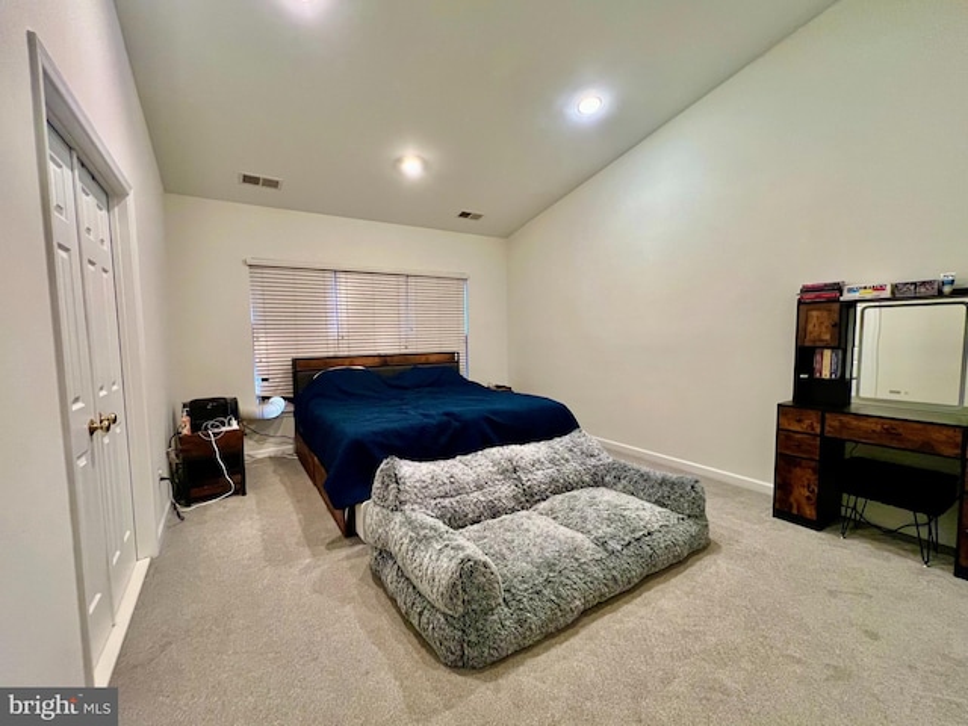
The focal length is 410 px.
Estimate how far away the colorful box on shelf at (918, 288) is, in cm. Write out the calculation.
Endpoints: (890, 291), (940, 287)
Real size: about 28.6 cm
Size in pixels = sqrt((940 - 890)^2 + (291 - 287)^2) = 50 px
Distance = focal length * real size / size in pixels = 410 * 28.6 / 50 = 234.5 cm
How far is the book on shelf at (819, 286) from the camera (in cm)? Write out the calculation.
Endpoints: (800, 287), (843, 286)
Real size: about 26.7 cm
Size in pixels = sqrt((843 - 800)^2 + (287 - 286)^2) = 43 px
Distance = focal length * real size / size in pixels = 410 * 26.7 / 43 = 254.6 cm
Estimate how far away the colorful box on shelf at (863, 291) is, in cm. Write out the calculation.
Endpoints: (842, 293), (890, 291)
Real size: about 29.4 cm
Size in pixels = sqrt((890 - 842)^2 + (293 - 291)^2) = 48 px
Distance = focal length * real size / size in pixels = 410 * 29.4 / 48 = 251.1 cm
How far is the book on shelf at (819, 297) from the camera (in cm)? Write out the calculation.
Endpoints: (798, 297), (840, 295)
Real size: about 26.7 cm
Size in pixels = sqrt((840 - 798)^2 + (297 - 295)^2) = 42 px
Distance = focal length * real size / size in pixels = 410 * 26.7 / 42 = 260.6 cm
